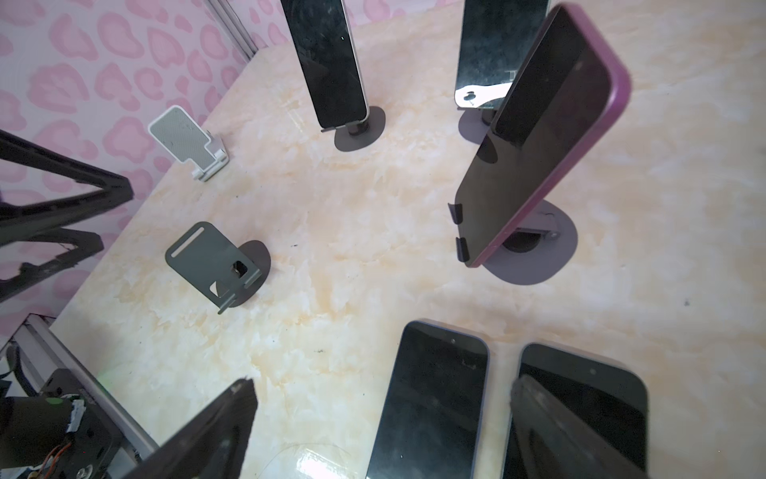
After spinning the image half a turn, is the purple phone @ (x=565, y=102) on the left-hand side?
yes
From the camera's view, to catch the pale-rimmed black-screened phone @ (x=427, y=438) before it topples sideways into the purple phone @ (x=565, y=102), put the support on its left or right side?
right
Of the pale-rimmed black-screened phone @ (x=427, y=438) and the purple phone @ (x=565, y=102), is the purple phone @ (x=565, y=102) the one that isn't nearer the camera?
no
